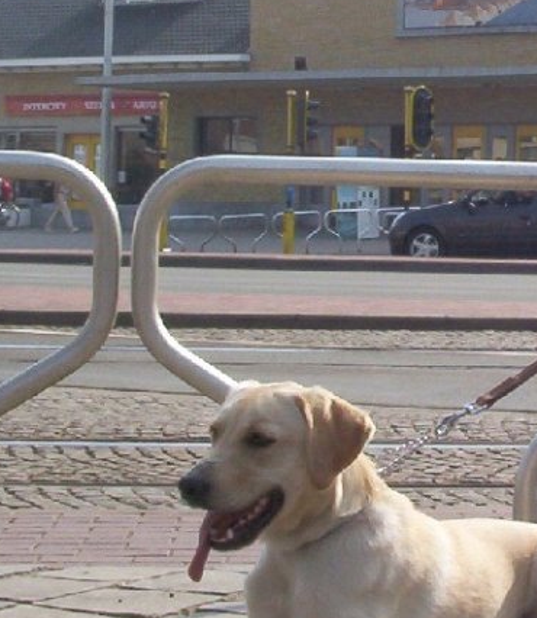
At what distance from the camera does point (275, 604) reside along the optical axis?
4.26 m

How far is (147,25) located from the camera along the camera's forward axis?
53.9 meters

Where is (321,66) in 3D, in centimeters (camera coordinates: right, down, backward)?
(144, -663, -5008)

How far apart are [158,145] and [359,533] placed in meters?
33.7

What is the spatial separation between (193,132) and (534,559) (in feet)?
157

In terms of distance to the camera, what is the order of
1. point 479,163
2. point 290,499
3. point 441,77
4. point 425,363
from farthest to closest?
point 441,77 > point 425,363 > point 479,163 > point 290,499

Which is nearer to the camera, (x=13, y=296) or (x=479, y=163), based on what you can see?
(x=479, y=163)

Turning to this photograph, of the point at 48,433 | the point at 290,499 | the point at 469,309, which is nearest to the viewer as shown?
the point at 290,499

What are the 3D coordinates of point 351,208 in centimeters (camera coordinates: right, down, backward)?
(176, -213, -3879)

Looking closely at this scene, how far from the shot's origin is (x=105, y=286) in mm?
5757

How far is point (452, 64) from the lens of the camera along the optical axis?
48426mm

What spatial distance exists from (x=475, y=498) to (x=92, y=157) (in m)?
47.1

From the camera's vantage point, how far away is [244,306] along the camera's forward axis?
18.7 meters

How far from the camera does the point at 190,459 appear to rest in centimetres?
912

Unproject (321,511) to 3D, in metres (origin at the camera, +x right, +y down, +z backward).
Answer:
(0.12, 0.46, -4.24)

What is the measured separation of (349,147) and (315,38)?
3.26 m

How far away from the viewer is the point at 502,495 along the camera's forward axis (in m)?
8.04

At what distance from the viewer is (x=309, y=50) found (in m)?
50.4

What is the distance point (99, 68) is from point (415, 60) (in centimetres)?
977

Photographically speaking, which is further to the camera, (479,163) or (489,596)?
(479,163)

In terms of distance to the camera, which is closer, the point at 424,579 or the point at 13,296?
the point at 424,579

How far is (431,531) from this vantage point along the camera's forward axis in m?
4.52

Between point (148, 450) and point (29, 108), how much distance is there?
46.0 meters
